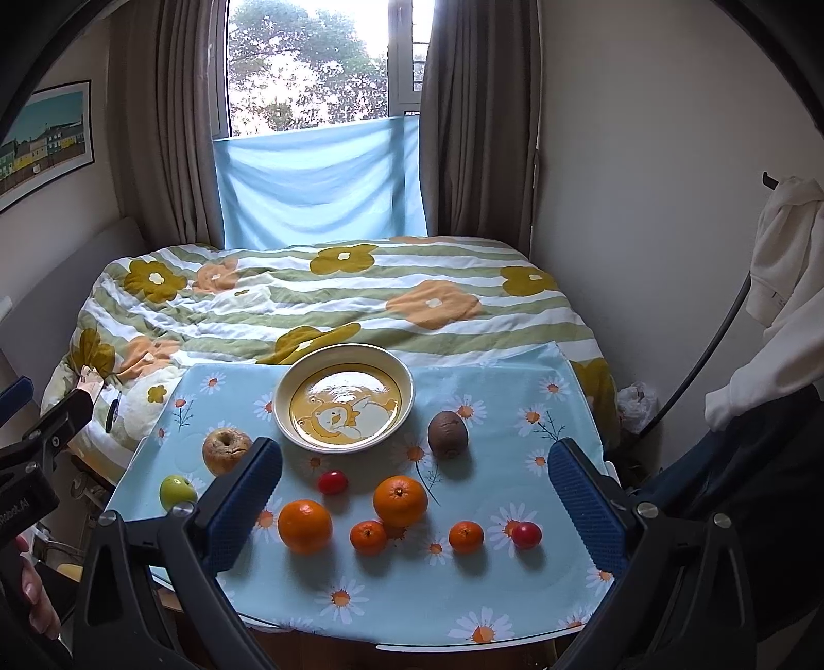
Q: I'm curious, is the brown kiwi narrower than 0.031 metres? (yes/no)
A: no
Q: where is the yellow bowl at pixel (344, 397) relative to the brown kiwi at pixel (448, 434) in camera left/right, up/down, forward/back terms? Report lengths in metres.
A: 0.143 to the left, 0.033 up and 0.082 forward
